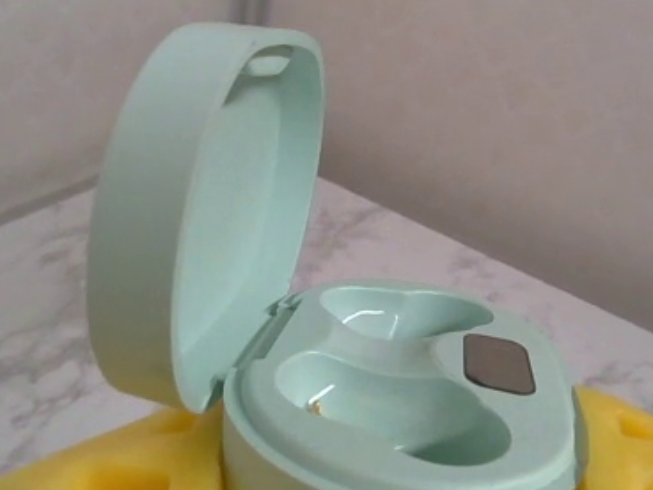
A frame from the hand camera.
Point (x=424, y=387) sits 7.7cm from the camera.
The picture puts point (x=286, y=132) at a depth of 10.4cm.
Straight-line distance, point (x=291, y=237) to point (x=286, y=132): 1.6cm.
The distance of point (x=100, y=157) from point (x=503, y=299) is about 45.8cm.
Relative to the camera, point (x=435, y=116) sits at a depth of 78.5cm.
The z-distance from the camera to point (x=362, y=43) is 80.1cm.
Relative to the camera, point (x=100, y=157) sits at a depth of 77.9cm.
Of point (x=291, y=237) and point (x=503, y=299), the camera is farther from point (x=503, y=299).
